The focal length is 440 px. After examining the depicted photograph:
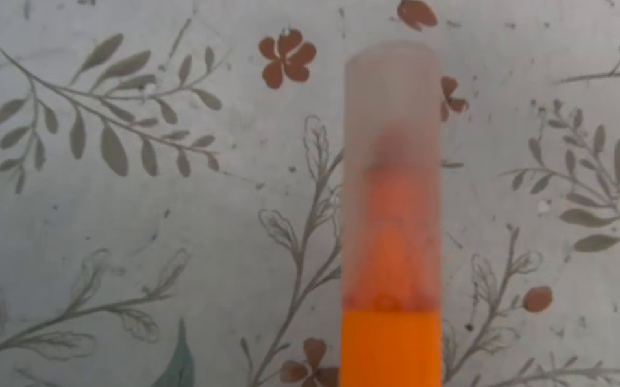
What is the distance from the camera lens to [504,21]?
124 mm

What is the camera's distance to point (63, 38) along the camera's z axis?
0.139 metres

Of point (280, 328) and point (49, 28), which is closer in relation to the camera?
point (280, 328)

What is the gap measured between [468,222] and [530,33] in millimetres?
57

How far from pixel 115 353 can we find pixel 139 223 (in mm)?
30

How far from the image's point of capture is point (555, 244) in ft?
0.337

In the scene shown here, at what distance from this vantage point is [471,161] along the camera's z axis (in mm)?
112

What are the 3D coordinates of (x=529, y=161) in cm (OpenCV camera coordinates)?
(5.9, -0.8, 11.0)

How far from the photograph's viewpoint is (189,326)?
0.109 meters

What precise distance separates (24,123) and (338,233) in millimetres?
88

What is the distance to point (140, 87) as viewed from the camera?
0.131m

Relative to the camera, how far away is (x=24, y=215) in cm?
12.4

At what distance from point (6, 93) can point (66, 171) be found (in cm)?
2.8

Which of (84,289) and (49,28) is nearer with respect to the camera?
(84,289)

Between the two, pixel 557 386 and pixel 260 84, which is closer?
pixel 557 386

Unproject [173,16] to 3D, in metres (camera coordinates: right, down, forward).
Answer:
(-0.037, -0.046, 0.137)

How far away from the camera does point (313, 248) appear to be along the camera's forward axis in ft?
0.364
